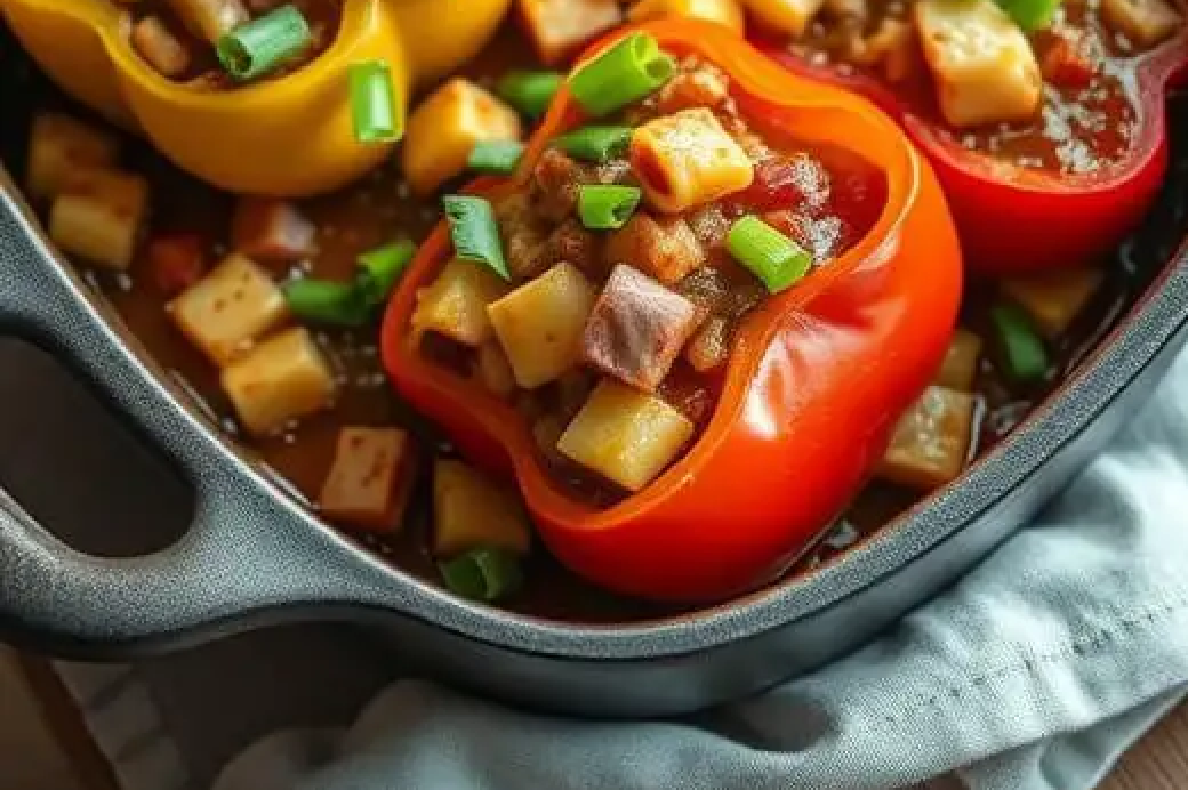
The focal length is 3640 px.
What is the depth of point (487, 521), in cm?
64.2
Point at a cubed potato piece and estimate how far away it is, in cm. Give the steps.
Position in the image: (627, 437)
Edge pixels: (560, 437), (691, 439)
Size in the image = √((691 − 560)² + (439 − 437)²) = 131 px
Actual size ≈ 2.2 cm
Distance = focal length × actual size / size in the image = 3640 × 2.2 / 131 = 61.1 cm
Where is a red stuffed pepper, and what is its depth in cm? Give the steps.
Position in the image: (681, 311)
Edge pixels: (533, 524), (846, 97)
Size in the image = √((846 − 533)² + (524 − 97)²) = 529 px
Actual size ≈ 9.0 cm
Distance = focal length × actual size / size in the image = 3640 × 9.0 / 529 = 61.9 cm
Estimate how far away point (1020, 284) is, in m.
0.665
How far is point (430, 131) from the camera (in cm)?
67.2
